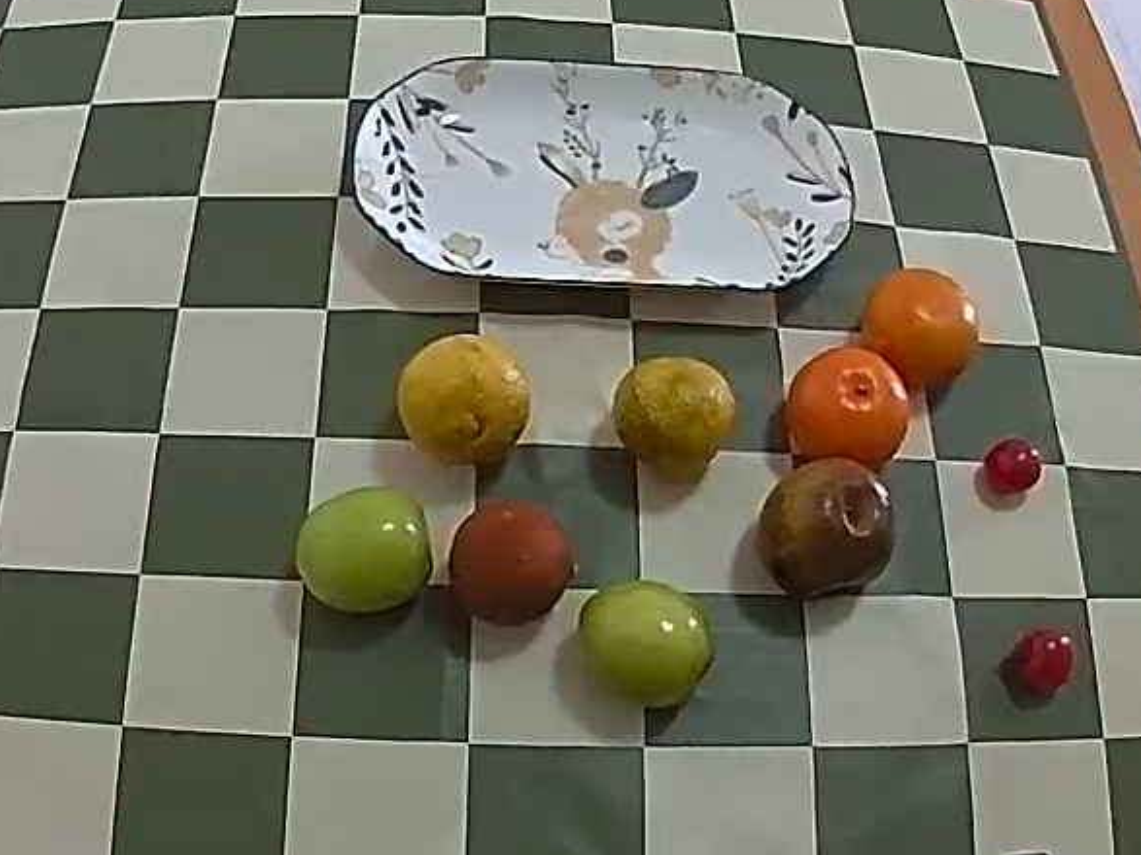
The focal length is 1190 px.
If rows were numbered upward starting from the bottom edge, which of the green apple at pixel x=362, y=548 or the lemon at pixel x=459, y=391 would be in a higher-numbered row?
[1] the lemon
[2] the green apple
1
If a lidar swept both from the same distance, which of the green apple at pixel x=362, y=548 or the oval floral plate at pixel x=504, y=171 would it hit with fewer beams?
[1] the oval floral plate
[2] the green apple
2
